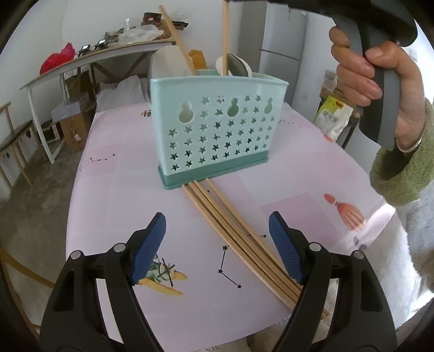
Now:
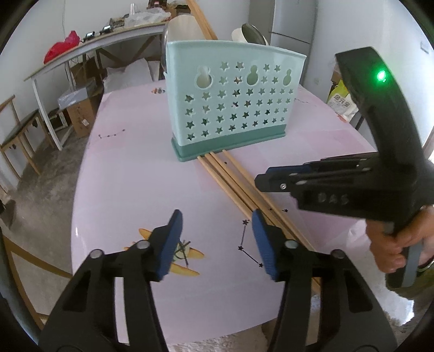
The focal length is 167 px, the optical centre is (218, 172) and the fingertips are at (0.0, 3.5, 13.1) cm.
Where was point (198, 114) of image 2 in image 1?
[181, 146]
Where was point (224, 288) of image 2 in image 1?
[206, 306]
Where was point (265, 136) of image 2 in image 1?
[248, 163]
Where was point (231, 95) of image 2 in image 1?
[212, 127]
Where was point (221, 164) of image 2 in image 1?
[203, 193]
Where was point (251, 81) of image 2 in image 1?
[231, 113]
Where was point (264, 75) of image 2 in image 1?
[244, 106]
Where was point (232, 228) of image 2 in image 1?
[212, 253]
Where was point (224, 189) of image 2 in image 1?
[206, 217]
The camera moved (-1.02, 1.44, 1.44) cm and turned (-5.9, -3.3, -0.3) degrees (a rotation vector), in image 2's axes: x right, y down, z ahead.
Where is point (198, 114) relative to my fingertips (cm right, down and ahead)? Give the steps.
Match in image 1: (181, 146)
Lens distortion: too large to triangulate
Depth by eye ≈ 17.8 cm
Right of the camera ≈ -2.2 cm
Down from the camera ≈ -6.5 cm
From the fingertips = (right, down, depth) - fingertips = (-2.2, -6.5, 17.8) - (0.0, 3.5, 13.1) = (-2.2, -10.0, 4.7) cm
Between the fingers? no
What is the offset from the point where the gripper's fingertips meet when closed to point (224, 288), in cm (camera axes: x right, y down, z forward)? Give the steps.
Match in image 1: (206, 306)
Lens distortion: too large to triangulate
Depth by eye ≈ 11.6 cm
Right of the camera ≈ 0.6 cm
Down from the camera ≈ 9.8 cm
From the fingertips = (right, down, depth) - fingertips = (0.6, 9.8, 11.6) - (0.0, 3.5, 13.1) = (0.6, 6.3, -1.5) cm
Between the fingers? no
